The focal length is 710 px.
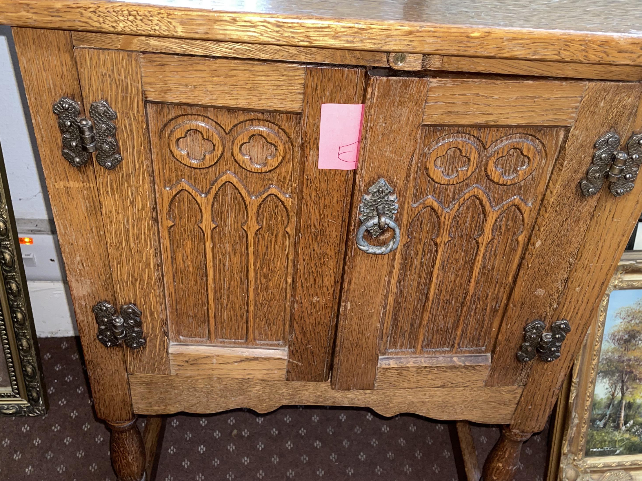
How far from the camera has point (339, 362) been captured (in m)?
1.21

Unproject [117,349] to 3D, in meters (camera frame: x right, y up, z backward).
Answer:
(-0.34, -0.18, -1.21)

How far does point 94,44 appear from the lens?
2.91 ft

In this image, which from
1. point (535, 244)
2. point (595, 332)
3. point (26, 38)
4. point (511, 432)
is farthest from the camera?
point (595, 332)

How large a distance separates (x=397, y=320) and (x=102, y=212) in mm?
499

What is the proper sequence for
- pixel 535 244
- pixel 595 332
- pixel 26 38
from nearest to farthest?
1. pixel 26 38
2. pixel 535 244
3. pixel 595 332

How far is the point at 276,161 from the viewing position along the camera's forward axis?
990 mm

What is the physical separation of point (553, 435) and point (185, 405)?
95 cm

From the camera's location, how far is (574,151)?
0.99m

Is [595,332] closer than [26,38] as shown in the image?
No

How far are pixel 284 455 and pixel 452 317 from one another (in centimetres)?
83

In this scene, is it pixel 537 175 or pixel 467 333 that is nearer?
pixel 537 175

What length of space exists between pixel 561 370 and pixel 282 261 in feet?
1.80

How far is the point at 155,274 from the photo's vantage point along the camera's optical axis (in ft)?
3.63

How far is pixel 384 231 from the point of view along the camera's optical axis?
1.05 metres

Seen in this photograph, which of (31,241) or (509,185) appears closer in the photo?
(509,185)

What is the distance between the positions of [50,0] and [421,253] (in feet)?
2.02

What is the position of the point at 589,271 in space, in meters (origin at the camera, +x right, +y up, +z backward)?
(0.43, -0.05, -1.13)

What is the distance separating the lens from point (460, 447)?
1761 millimetres

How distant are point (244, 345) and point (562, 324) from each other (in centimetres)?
54

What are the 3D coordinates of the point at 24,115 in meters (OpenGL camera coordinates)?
(-0.70, 0.29, -1.69)

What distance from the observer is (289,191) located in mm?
1026

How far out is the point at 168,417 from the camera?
189 cm
